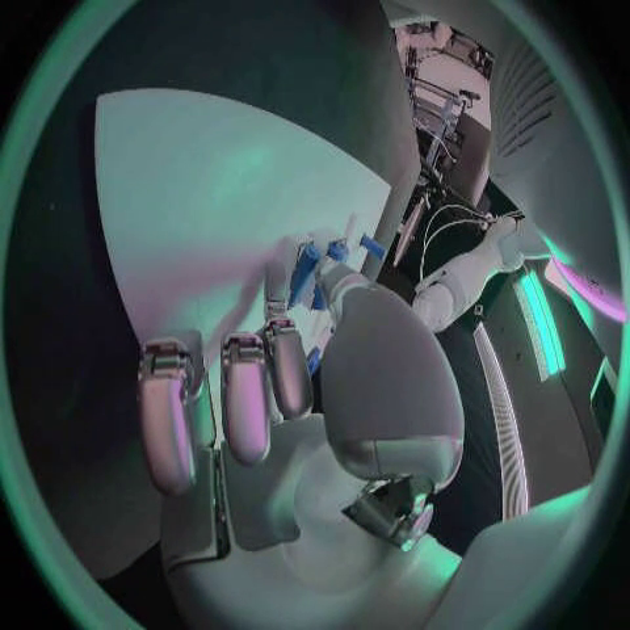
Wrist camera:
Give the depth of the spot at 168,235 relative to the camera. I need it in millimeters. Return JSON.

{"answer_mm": 62}

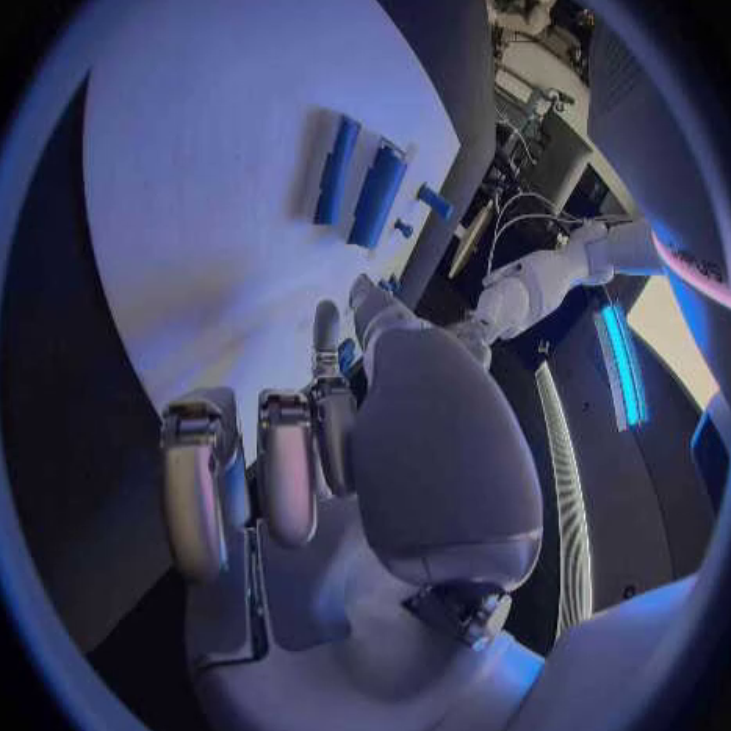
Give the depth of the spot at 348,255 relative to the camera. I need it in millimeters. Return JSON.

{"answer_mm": 193}

